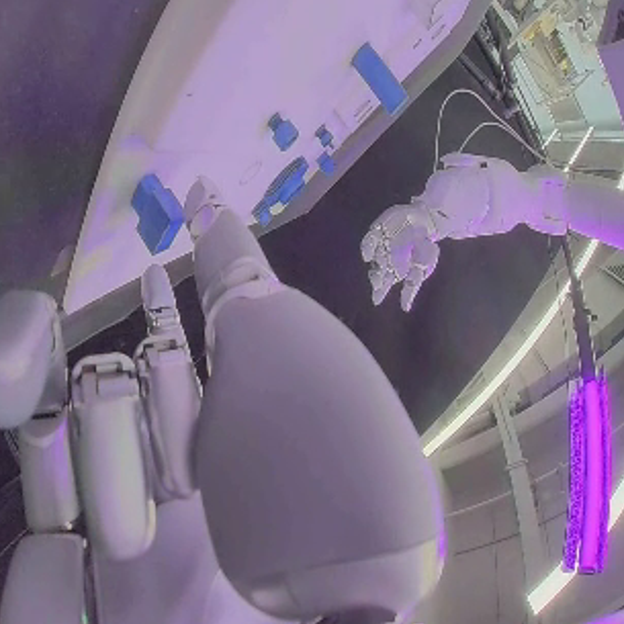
distance camera the spot at pixel x=156, y=29
No need to be exact.
=> 6 centimetres
the depth at the spot at pixel x=295, y=183? No need to be exact.
=> 29 centimetres
Is the spot at pixel x=215, y=50 more than 15 centimetres from where the picture was taken? Reply YES or NO.
=> NO
Where along the depth axis is the spot at pixel x=430, y=350, counting from the camera? No need to be exact.
=> 130 centimetres
